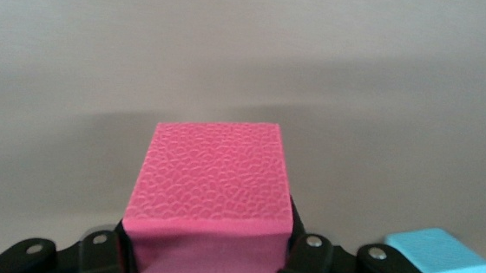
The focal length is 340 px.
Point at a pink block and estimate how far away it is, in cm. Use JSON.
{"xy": [208, 218], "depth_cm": 10.8}
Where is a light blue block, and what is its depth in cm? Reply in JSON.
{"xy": [456, 269], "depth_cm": 27.9}
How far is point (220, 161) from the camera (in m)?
0.132
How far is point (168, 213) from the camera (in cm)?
11.0
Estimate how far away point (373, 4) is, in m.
0.288
